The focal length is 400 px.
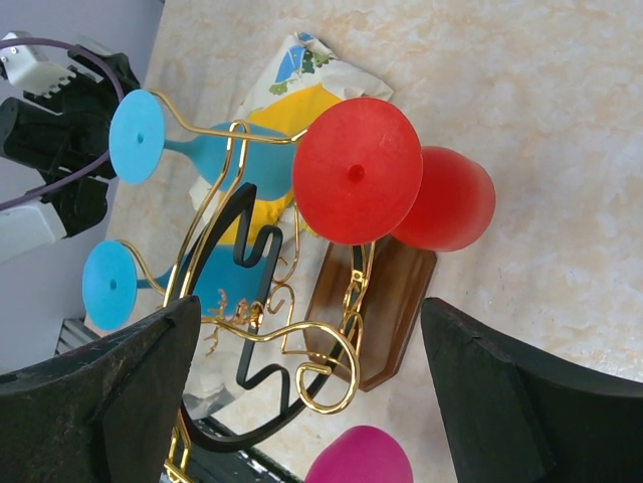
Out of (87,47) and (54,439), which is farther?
(87,47)

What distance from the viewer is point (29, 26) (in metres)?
0.664

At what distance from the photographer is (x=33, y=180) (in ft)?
2.383

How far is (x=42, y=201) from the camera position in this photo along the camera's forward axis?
481 millimetres

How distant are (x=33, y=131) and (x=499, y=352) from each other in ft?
1.837

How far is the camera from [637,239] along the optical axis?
36.6 cm

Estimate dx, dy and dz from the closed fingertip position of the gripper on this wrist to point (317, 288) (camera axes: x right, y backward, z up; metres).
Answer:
(-0.001, -0.376, -0.037)

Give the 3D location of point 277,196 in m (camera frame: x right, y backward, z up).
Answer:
(-0.048, -0.436, 0.053)

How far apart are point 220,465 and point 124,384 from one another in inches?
23.27

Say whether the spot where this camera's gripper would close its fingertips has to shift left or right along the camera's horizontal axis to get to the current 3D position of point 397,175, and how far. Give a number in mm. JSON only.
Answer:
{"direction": "right", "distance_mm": 41}

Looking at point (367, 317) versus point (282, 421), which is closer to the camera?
point (282, 421)

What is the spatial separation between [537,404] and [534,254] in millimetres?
382

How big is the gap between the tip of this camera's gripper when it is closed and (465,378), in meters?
0.063

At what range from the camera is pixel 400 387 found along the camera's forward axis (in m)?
0.465

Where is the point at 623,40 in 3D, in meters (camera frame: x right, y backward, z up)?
(0.299, -0.386, 0.202)

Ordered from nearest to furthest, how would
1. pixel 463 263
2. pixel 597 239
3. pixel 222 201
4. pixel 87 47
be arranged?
pixel 222 201, pixel 597 239, pixel 463 263, pixel 87 47

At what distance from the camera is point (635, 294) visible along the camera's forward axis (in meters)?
0.363

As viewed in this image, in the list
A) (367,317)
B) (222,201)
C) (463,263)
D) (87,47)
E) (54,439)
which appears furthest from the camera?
(87,47)

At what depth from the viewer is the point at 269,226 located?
31.2 cm

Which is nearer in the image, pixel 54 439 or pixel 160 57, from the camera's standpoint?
pixel 54 439

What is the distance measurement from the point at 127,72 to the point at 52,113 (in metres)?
0.146

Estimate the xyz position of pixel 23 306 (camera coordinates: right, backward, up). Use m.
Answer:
(-0.590, -0.771, -0.122)

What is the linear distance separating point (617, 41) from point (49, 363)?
52.0cm

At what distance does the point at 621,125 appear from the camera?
1.248 ft

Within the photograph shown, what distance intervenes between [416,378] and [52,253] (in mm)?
744

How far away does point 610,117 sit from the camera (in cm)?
38.5

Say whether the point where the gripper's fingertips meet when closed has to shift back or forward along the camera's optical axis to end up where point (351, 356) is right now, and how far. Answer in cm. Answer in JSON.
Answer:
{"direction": "forward", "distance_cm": 5.9}
